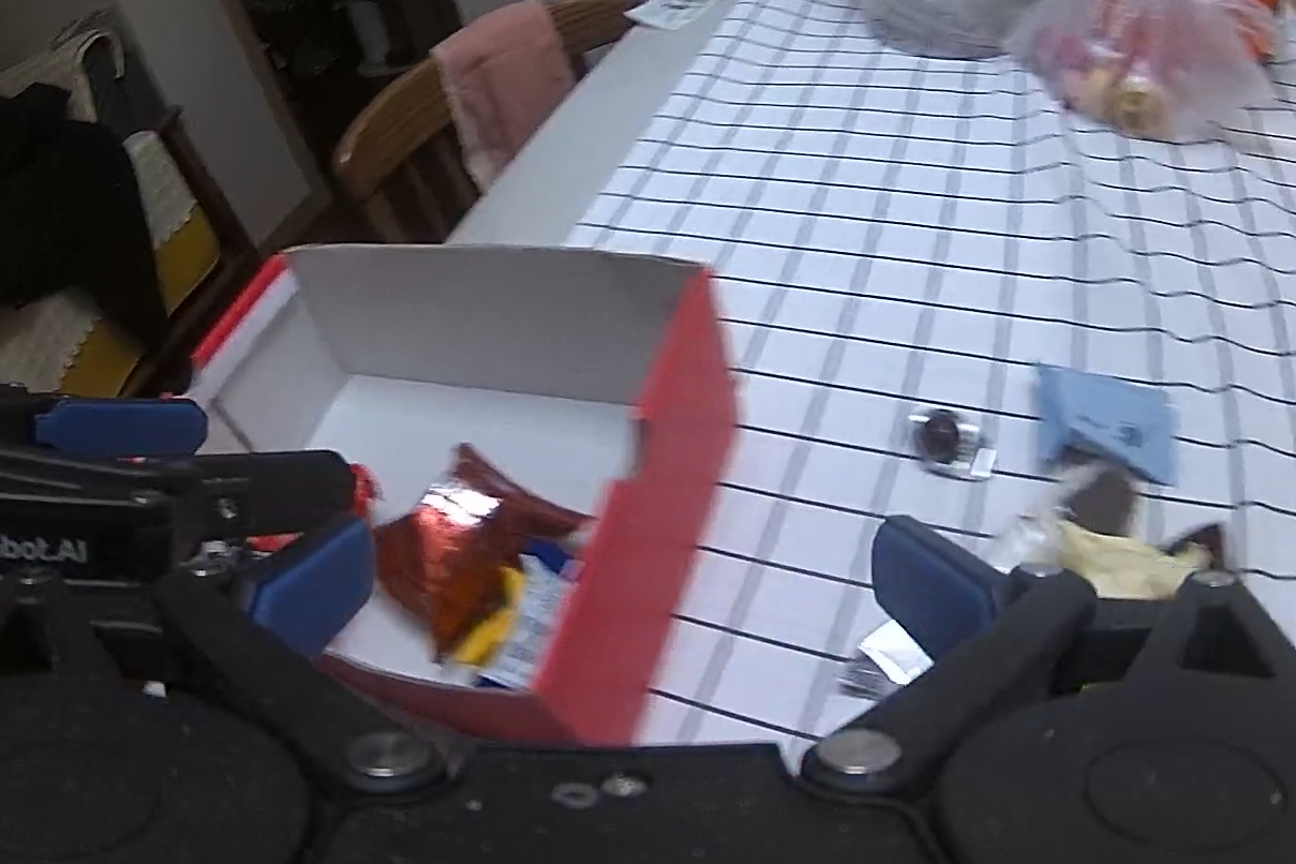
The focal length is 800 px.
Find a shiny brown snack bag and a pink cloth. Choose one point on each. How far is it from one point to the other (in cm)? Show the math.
Shiny brown snack bag: pixel (443, 553), depth ~ 34.6 cm
Pink cloth: pixel (503, 64), depth ~ 89.7 cm
Gap across the image ~ 42.2 cm
Depth gap = 89.7 - 34.6 = 55.1 cm
Straight-line distance = sqrt(gap across the image**2 + depth gap**2) = sqrt(42.2**2 + 55.1**2) = 69.4 cm
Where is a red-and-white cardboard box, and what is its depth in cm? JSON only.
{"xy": [580, 369], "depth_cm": 44.3}
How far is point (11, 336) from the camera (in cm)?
133.9
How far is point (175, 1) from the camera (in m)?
1.720
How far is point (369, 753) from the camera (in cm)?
5.5
